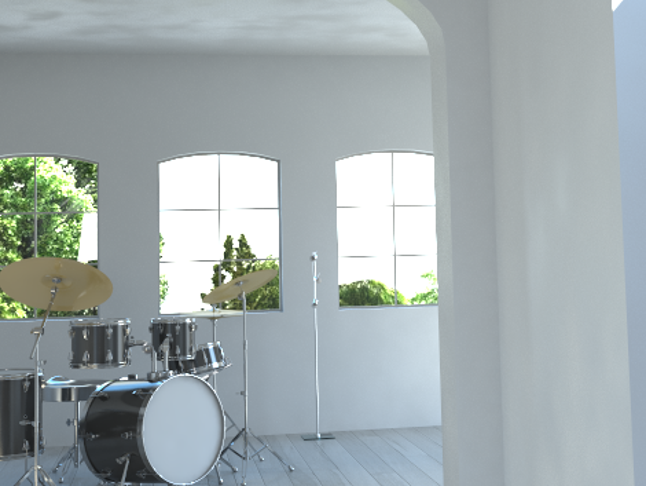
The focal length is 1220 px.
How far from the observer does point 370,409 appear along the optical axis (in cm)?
963

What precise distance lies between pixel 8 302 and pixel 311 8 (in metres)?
3.39

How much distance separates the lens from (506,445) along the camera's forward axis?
174 inches

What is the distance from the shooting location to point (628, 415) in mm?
3234

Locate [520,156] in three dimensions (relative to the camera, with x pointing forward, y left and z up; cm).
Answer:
(414, -68, 30)

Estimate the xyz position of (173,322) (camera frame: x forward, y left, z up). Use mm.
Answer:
(7479, 893, -473)

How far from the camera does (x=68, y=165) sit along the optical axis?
31.1 feet

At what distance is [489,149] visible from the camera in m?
4.49

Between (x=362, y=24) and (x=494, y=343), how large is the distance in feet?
14.2

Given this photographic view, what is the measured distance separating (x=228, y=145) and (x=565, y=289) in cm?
607

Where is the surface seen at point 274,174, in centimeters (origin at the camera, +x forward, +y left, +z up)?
(967, 38, 55)

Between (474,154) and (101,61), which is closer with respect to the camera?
(474,154)

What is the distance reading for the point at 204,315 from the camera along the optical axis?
8.40 meters

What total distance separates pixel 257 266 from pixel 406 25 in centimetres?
235

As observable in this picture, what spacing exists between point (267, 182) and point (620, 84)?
6.56 meters

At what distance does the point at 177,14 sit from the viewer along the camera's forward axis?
7923 millimetres

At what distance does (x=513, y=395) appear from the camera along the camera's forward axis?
432cm

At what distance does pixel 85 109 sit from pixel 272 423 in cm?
279

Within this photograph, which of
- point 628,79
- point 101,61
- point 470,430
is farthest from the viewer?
point 101,61

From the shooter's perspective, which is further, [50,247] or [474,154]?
[50,247]

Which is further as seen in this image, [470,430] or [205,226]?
[205,226]

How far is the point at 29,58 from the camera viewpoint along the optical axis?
30.6 feet

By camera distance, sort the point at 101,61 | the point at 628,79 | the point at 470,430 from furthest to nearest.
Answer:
1. the point at 101,61
2. the point at 470,430
3. the point at 628,79
